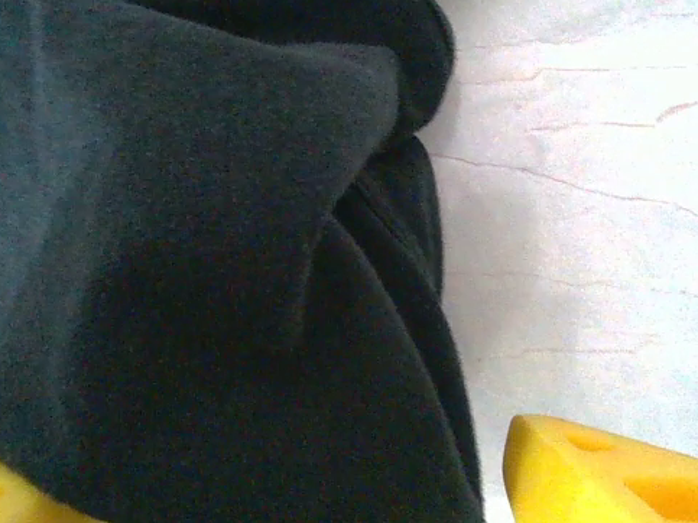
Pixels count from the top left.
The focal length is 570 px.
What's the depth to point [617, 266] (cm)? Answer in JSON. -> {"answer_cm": 16.5}
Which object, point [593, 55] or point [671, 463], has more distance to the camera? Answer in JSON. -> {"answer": "point [593, 55]"}
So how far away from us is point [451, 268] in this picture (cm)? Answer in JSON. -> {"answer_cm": 17.5}
